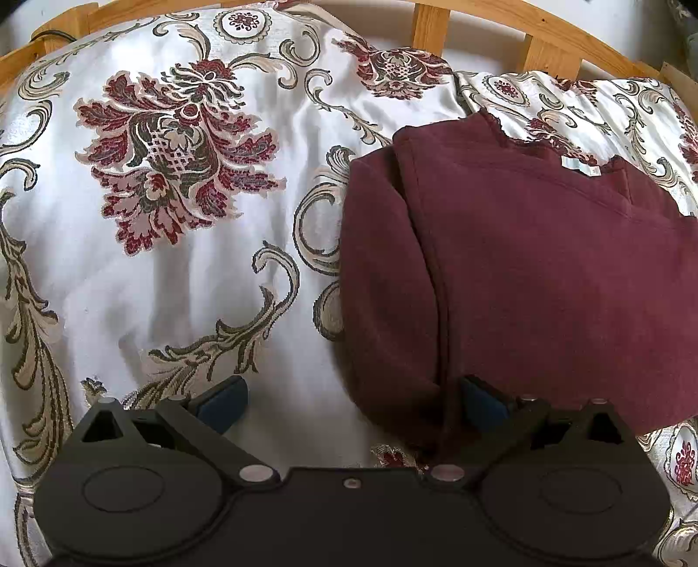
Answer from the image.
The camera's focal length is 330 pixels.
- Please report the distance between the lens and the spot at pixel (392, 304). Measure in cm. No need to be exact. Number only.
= 17
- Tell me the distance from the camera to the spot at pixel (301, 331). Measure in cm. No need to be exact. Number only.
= 18
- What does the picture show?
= A robot gripper is at a folded maroon garment lying on a white bedspread with red and brown floral designs, with a wooden bed frame behind.
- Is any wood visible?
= Yes, there is a wooden frame along the top.
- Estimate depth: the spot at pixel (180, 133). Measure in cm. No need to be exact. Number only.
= 19
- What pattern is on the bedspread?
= Floral motifs with scrolling leaves
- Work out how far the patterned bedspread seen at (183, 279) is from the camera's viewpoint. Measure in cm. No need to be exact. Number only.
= 17
